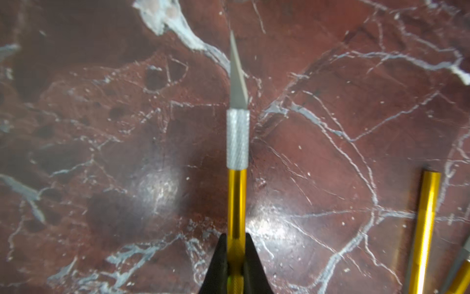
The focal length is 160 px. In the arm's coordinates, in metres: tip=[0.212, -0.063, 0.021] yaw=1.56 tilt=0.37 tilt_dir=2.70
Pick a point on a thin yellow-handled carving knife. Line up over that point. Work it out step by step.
Thin yellow-handled carving knife: pixel (235, 263)
Spot straight below the gripper: (233, 239)
Gap right in the picture: about -0.003 m
Gap up in the picture: about 0.004 m
Picture right, in the arm's axes = (cos(yaw), sin(yaw)) = (cos(1.56), sin(1.56)) = (0.011, 1.000)
Picture up, in the arm's axes = (-sin(yaw), cos(yaw)) = (-1.000, 0.011)
Move = gap right * picture right + gap up * picture up = -0.003 * (0.011, 1.000) + 0.004 * (-1.000, 0.011) = (-0.004, -0.003) m
New position = tip + move = (0.212, -0.063) + (-0.004, -0.003) = (0.208, -0.066) m
Distance to move = sqrt((-0.004)^2 + (-0.003)^2) = 0.005 m
Already lined up (within 0.02 m)? 0.005 < 0.02, so yes
